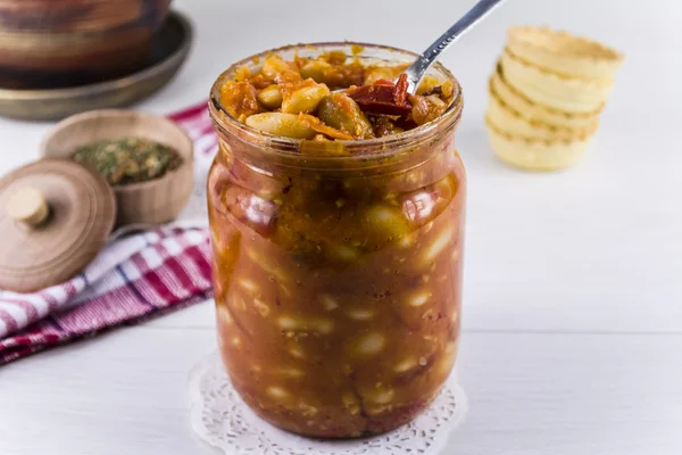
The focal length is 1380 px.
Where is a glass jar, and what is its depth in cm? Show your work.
Location: (338, 265)
Endpoints: (334, 43), (341, 436)
Size in pixels = sqrt((341 - 334)^2 + (436 - 43)^2) = 393 px
Real size ≈ 13.3 cm
Distance from the camera = focal length * real size / size in pixels = 1380 * 13.3 / 393 = 46.7 cm
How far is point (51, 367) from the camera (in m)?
0.547
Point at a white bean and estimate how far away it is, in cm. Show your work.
Location: (281, 125)
Endpoints: (247, 118), (315, 132)
Size in pixels = sqrt((315 - 247)^2 + (132 - 118)^2) = 69 px
Real size ≈ 2.3 cm
Distance from the camera = focal length * real size / size in pixels = 1380 * 2.3 / 69 = 46.0 cm
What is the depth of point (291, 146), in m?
0.440
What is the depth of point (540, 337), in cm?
56.3
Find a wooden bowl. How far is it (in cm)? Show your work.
Location: (134, 193)
Endpoints: (68, 117), (188, 199)
Size in pixels = sqrt((188 - 68)^2 + (199 - 117)^2) = 145 px
Real size ≈ 6.8 cm
Distance from the camera = focal length * real size / size in pixels = 1380 * 6.8 / 145 = 64.7 cm
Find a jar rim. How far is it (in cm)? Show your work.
Location: (349, 146)
Endpoints: (210, 109), (458, 118)
Size in pixels = sqrt((458 - 210)^2 + (118 - 109)^2) = 248 px
Real size ≈ 8.0 cm
Distance from the camera = focal length * real size / size in pixels = 1380 * 8.0 / 248 = 44.5 cm
